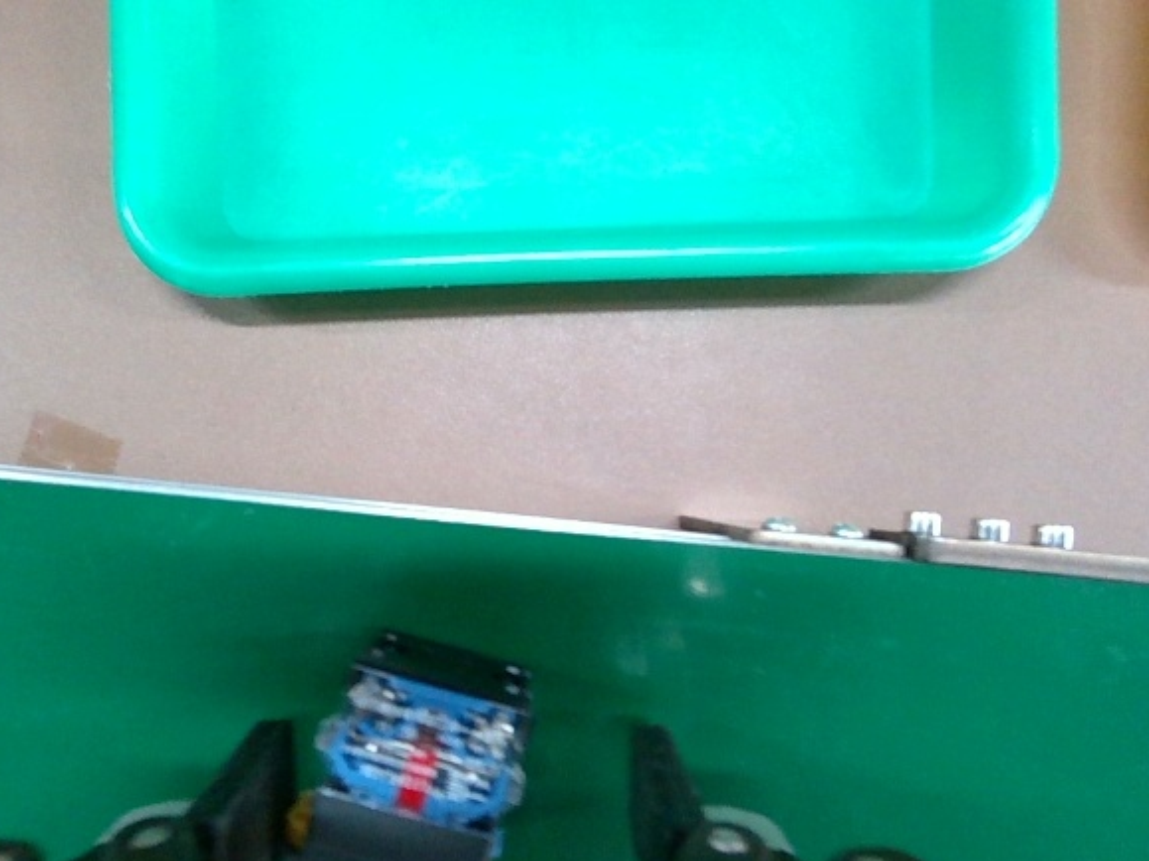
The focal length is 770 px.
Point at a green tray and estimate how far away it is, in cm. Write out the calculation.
Pixel: (574, 246)
Endpoints: (112, 148), (1058, 148)
Size in the image = 1058 − 112 = 946 px
Real size ≈ 25.4 cm
Depth = focal length × real size ÷ size in the image = 770 × 25.4 ÷ 946 = 20.7 cm
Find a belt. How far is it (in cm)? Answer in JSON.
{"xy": [872, 677], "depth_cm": 15.8}
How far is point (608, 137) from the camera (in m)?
0.227
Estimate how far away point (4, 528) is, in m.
0.163
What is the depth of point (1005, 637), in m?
0.158
